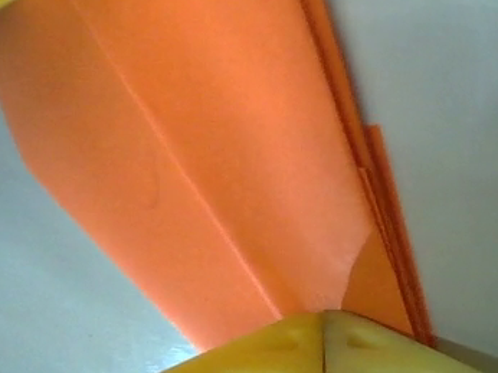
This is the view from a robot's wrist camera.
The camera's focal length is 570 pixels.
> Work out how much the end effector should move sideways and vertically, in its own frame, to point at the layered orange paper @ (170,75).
Left by 2.7 cm and up by 3.8 cm
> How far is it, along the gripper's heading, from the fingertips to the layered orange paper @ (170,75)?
Approx. 2.3 cm
